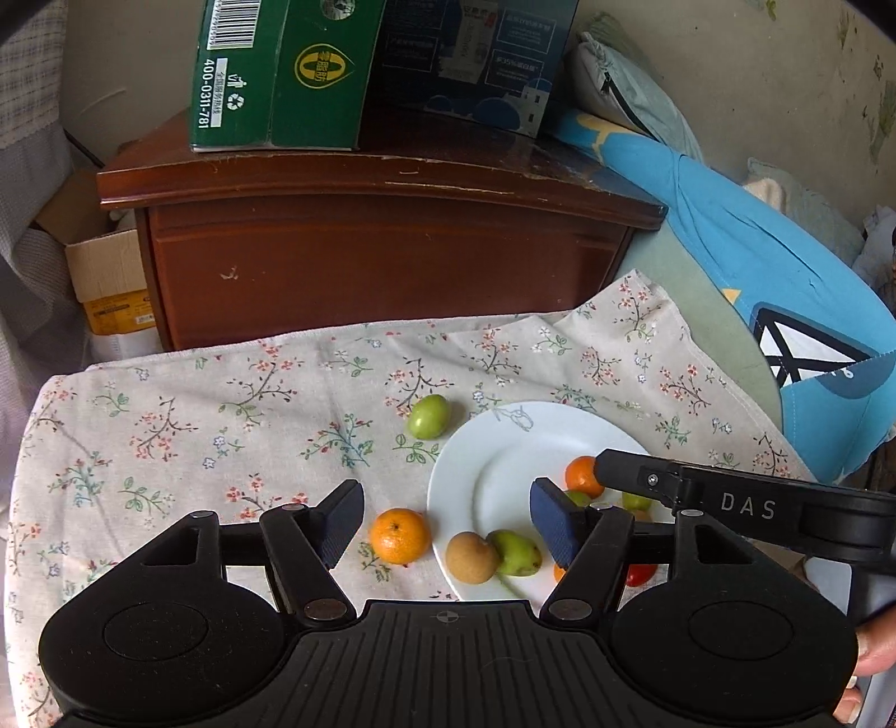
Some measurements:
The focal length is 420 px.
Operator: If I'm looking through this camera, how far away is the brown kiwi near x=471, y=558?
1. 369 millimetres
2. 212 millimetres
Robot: 2
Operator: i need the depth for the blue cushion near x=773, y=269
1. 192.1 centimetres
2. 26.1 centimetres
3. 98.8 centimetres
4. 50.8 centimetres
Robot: 2
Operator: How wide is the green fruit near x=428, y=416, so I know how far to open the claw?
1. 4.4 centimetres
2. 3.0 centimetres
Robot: 2
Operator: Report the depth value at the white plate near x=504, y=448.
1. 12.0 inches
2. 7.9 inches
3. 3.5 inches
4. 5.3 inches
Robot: 1
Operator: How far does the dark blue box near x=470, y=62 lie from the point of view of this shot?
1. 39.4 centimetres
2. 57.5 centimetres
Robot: 1
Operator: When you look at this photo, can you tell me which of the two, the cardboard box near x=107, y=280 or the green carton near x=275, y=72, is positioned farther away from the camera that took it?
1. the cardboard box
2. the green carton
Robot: 1
